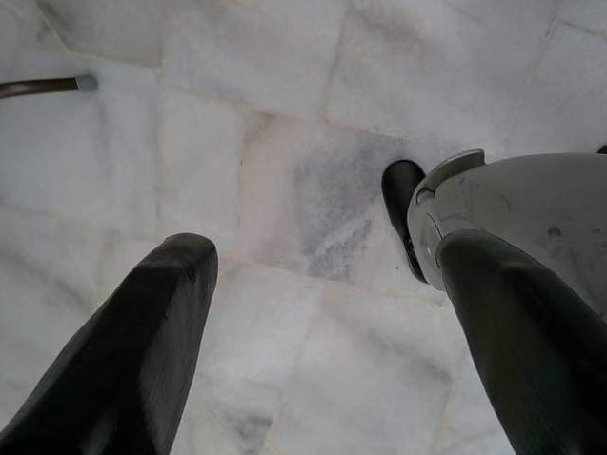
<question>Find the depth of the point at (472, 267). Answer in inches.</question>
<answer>Estimated at 3.4 in.</answer>
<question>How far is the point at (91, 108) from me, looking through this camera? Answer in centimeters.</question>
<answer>Its depth is about 63.3 cm.</answer>
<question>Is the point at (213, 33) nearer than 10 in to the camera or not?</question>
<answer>no</answer>
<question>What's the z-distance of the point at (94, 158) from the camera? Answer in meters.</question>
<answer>0.649 m, roughly.</answer>
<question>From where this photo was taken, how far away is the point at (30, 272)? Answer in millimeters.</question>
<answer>Estimated at 713 mm.</answer>
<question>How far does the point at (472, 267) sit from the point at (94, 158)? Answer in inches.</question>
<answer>~27.3 in</answer>
